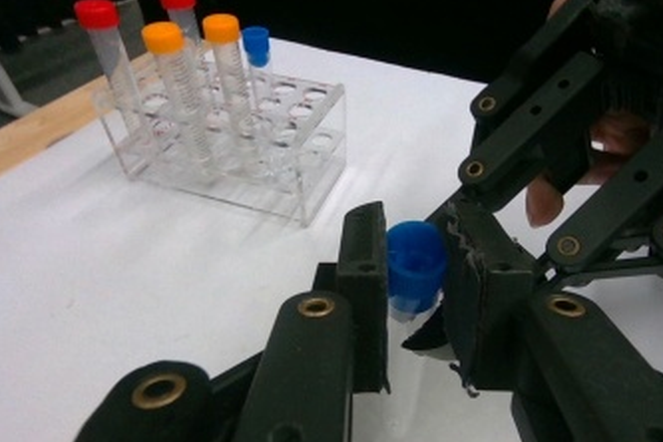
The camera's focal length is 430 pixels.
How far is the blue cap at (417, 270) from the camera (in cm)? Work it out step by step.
Real span ≈ 2.0 cm
Endpoints: (415, 221), (419, 311)
Apparent span = sqrt((419 - 415)^2 + (311 - 221)^2) = 90 px
Distance = focal length * real span / apparent span = 430 * 2.0 / 90 = 9.6 cm
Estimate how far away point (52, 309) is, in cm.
25.5
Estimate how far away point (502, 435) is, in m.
0.215
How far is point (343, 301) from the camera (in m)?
0.073
